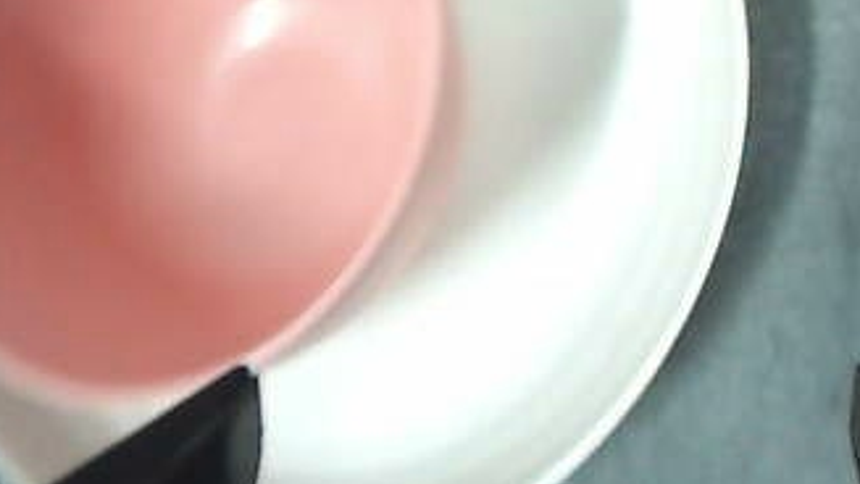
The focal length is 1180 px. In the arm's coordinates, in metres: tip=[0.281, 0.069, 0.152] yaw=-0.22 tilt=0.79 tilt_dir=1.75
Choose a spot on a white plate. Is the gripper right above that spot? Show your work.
White plate: at (535, 285)
Going straight down, the gripper lands at: (782, 470)
Gap right in the image ≈ -0.050 m
Gap up in the image ≈ 0.038 m
Image right, in the arm's axes = (cos(yaw), sin(yaw)) = (cos(-0.22), sin(-0.22)) = (0.976, -0.218)
Image up, in the arm's axes = (-sin(yaw), cos(yaw)) = (0.218, 0.976)
Move = gap right × image right + gap up × image up = -0.050 × (0.976, -0.218) + 0.038 × (0.218, 0.976) = (-0.041, 0.048) m
Target = tip + move = (0.281, 0.069) + (-0.041, 0.048) = (0.240, 0.117) m
Length of the move = √((-0.041)² + 0.048²) = 0.063 m
Lined up (within 0.02 m)? 0.063 ≥ 0.02, so no
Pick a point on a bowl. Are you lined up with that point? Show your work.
Bowl: at (177, 67)
Going straight down, the gripper lands at: (782, 470)
Gap right in the image ≈ -0.139 m
Gap up in the image ≈ 0.095 m
Image right, in the arm's axes = (cos(yaw), sin(yaw)) = (cos(-0.22), sin(-0.22)) = (0.976, -0.218)
Image up, in the arm's axes = (-sin(yaw), cos(yaw)) = (0.218, 0.976)
Move = gap right × image right + gap up × image up = -0.139 × (0.976, -0.218) + 0.095 × (0.218, 0.976) = (-0.115, 0.123) m
Target = tip + move = (0.281, 0.069) + (-0.115, 0.123) = (0.166, 0.192) m
Length of the move = √((-0.115)² + 0.123²) = 0.168 m
Lined up (within 0.02 m)? 0.168 ≥ 0.02, so no
